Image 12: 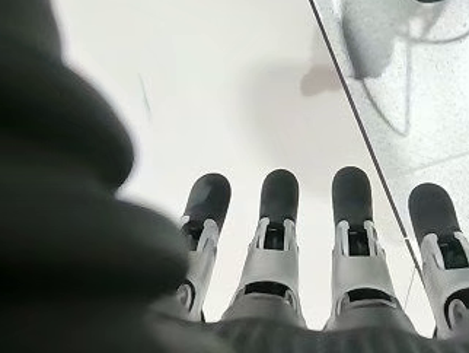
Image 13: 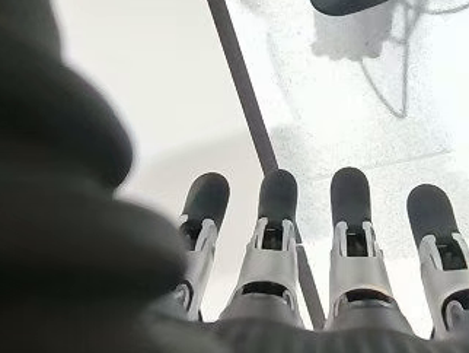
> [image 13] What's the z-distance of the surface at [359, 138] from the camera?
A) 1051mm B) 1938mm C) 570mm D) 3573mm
C) 570mm
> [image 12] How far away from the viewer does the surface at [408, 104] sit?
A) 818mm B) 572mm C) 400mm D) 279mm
B) 572mm
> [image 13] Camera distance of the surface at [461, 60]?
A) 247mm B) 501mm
B) 501mm
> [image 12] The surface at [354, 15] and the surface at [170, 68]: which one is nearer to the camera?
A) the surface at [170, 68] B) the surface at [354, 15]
A) the surface at [170, 68]
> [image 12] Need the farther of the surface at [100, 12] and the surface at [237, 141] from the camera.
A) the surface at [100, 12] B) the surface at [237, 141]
B) the surface at [237, 141]
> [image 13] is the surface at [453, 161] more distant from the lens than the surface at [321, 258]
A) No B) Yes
A) No
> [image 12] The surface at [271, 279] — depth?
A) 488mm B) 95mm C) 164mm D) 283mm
B) 95mm
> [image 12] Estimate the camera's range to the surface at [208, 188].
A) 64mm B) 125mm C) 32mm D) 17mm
B) 125mm
